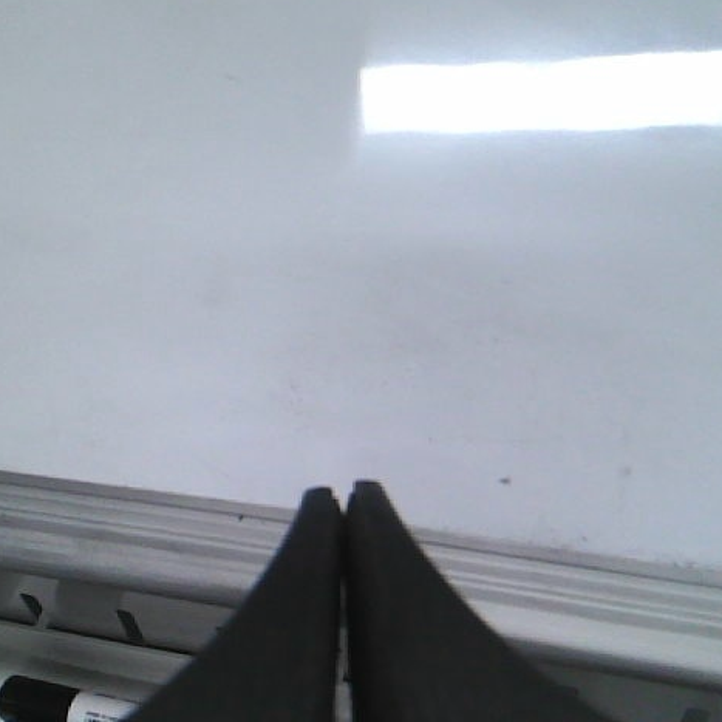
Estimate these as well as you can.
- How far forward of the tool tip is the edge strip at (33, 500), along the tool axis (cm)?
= 6.5
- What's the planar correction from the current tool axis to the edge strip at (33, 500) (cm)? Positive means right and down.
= [-7.7, 3.3]
